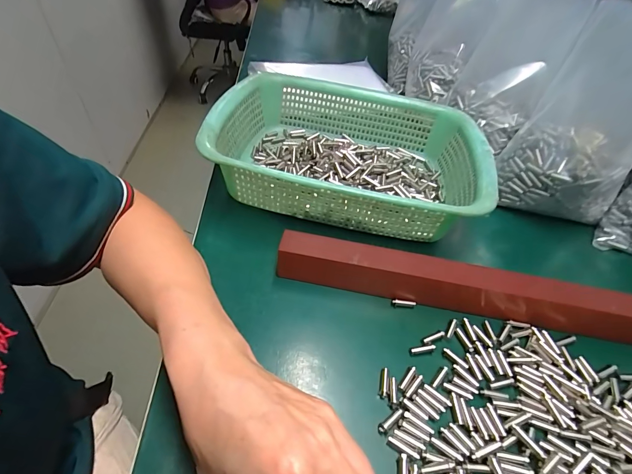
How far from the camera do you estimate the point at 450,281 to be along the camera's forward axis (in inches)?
10.96

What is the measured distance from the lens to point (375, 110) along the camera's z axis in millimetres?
450

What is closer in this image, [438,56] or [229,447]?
[229,447]

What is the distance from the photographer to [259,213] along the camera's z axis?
1.177 ft

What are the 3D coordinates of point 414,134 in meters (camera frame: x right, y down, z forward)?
(0.135, -0.141, 0.456)

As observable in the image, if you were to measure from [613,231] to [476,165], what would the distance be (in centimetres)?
19.0

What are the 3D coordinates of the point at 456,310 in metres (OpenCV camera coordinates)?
(0.127, 0.066, 0.301)

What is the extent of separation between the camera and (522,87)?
1.402ft

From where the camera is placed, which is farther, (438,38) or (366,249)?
(438,38)

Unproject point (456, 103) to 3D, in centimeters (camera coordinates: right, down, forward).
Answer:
(18.5, -17.6, 43.7)

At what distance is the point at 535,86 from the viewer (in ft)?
1.405

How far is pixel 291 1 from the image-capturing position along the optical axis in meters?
1.140

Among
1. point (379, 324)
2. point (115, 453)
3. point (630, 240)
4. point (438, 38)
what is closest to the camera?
point (379, 324)

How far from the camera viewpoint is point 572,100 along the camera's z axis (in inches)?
15.07

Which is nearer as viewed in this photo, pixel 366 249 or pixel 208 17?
pixel 366 249

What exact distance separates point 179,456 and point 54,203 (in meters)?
0.181

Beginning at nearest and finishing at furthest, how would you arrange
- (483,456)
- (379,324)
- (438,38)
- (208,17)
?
(483,456) → (379,324) → (438,38) → (208,17)

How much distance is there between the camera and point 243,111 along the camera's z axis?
0.401 m

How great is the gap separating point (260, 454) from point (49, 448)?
0.192 metres

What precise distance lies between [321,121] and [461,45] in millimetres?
256

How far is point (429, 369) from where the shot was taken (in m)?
0.255

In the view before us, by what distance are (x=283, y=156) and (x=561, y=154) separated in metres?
0.312

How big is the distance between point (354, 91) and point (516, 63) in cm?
20.1
